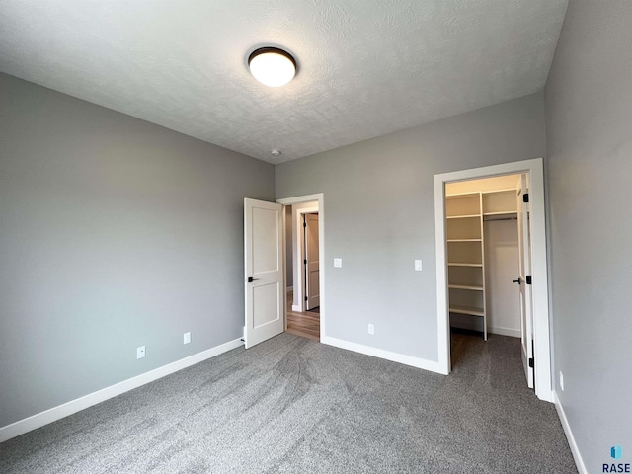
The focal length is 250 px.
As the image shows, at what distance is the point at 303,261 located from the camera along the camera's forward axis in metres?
5.48

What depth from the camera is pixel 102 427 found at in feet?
6.49

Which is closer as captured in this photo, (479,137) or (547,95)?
(547,95)

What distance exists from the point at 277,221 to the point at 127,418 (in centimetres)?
274

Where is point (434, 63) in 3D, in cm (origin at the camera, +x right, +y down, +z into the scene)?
(87, -127, 187)

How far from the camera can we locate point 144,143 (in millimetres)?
2664

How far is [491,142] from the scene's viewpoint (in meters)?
2.46

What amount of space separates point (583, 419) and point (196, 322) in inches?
132

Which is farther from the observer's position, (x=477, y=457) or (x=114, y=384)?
(x=114, y=384)

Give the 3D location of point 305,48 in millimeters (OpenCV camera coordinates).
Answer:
(-70, -1266, 1715)

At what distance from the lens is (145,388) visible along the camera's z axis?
8.21ft

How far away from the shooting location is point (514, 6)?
1422mm

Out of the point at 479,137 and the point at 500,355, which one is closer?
the point at 479,137

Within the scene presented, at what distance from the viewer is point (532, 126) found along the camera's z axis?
2.27 m

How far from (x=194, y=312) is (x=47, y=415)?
132 cm

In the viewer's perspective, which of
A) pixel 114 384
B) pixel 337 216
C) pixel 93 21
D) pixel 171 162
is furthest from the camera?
pixel 337 216

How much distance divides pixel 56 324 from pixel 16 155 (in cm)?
135

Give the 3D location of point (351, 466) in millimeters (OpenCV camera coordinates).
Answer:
(217, 1422, 1579)

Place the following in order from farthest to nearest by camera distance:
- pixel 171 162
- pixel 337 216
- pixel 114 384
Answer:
pixel 337 216
pixel 171 162
pixel 114 384

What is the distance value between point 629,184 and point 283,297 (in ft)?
12.4

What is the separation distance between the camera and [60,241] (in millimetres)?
2119

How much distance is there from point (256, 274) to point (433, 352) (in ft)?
7.80

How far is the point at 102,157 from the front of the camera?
2363 mm
